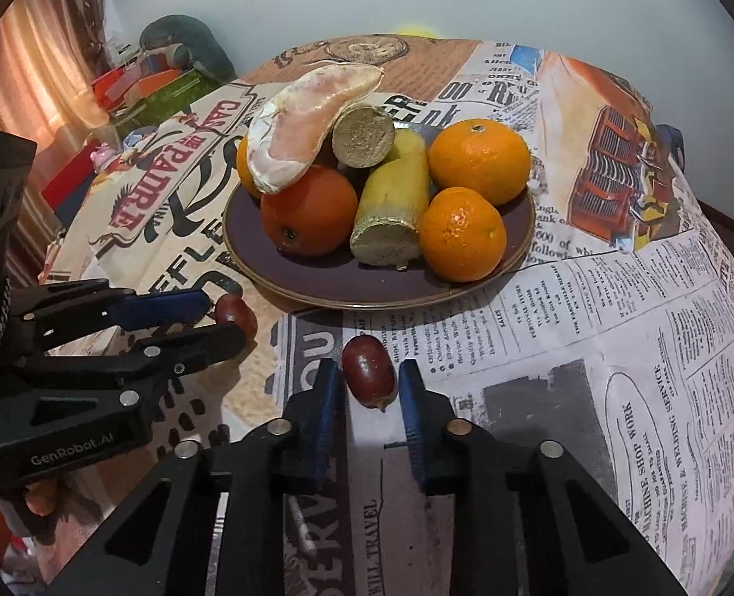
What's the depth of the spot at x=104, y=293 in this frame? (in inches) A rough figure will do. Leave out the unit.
5
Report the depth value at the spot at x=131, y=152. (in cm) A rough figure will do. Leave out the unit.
27
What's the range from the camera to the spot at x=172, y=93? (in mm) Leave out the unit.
938
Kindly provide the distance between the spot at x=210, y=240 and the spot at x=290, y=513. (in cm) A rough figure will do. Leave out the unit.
17
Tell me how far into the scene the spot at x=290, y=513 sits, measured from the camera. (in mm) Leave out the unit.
94
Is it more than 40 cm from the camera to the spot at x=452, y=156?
No.
